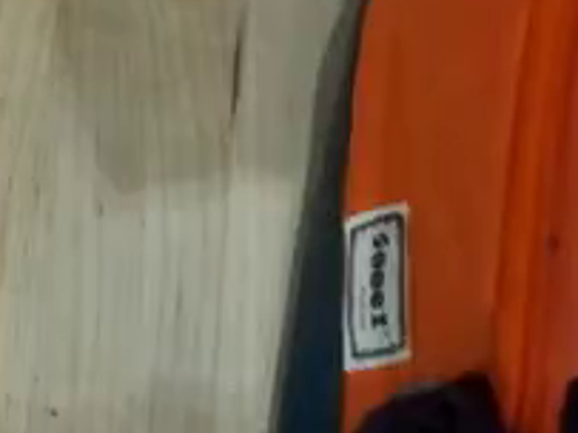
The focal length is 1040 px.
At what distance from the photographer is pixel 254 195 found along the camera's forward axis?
285 millimetres

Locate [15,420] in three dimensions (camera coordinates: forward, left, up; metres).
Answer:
(0.248, 0.067, -0.050)

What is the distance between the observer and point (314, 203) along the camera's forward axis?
0.288 meters

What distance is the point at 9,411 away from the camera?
24.8cm

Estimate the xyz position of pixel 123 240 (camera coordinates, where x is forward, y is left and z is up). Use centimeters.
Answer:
(27.1, 4.3, -0.7)

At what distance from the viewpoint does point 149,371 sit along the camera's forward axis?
26.0cm

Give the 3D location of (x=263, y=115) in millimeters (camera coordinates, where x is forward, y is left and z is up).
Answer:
(294, 7, 28)

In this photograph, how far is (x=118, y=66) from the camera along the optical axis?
0.950 ft

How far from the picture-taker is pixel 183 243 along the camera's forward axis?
275 millimetres

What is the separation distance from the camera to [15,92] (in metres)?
0.280

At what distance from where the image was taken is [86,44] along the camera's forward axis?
29.0 cm

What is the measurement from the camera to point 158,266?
27.1 cm
